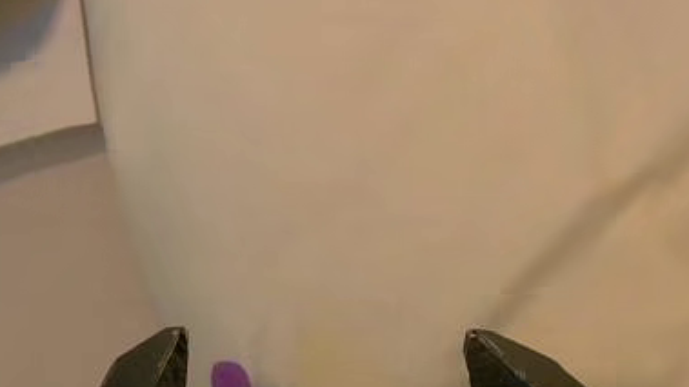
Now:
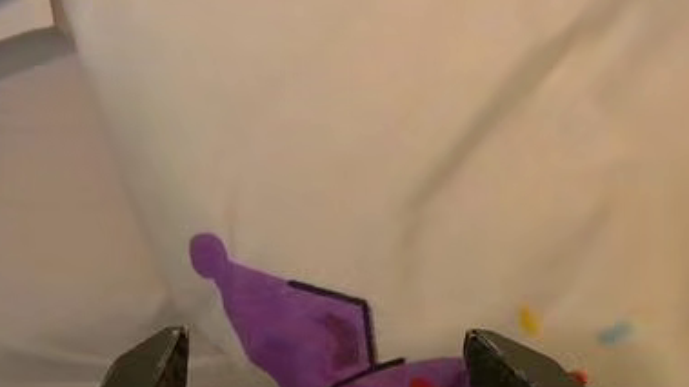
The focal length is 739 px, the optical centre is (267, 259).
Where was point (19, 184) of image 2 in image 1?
[37, 282]
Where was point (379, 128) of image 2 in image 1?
[423, 263]
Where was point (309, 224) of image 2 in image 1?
[342, 363]
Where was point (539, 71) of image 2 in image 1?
[600, 215]
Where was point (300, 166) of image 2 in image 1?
[336, 298]
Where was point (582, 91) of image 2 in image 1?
[649, 241]
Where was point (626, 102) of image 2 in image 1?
out of view
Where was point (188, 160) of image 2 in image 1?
[215, 280]
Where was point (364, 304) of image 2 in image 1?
out of view
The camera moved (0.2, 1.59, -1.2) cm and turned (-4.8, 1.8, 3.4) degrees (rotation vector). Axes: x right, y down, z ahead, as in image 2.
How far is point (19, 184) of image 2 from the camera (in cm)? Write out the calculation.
Match in image 1: (37, 282)
Lens distortion: small
Corrected for the turn = (37, 282) rotated by (4.8, -1.8, -3.4) degrees = (11, 234)
Disparity in y = 234 - 184 = 50 px
Pixels from centre = 234 - 259 = -25 px
Depth = (focal length * move down - pixels from centre * move ahead) / disparity = (739 * 1.59 - (-25) * (-1.2)) / 50 = (1175.01 - 30) / 50 = 1145.01 / 50 = 22.9 cm
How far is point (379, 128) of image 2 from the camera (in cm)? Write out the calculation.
Match in image 1: (423, 263)
Lens distortion: small
Corrected for the turn = (423, 263) rotated by (4.8, -1.8, -3.4) degrees = (398, 193)
Disparity in y = 193 - 128 = 65 px
Pixels from centre = 193 - 259 = -66 px
Depth = (focal length * move down - pixels from centre * move ahead) / disparity = (739 * 1.59 - (-66) * (-1.2)) / 65 = (1175.01 - 79.2) / 65 = 1095.81 / 65 = 16.9 cm
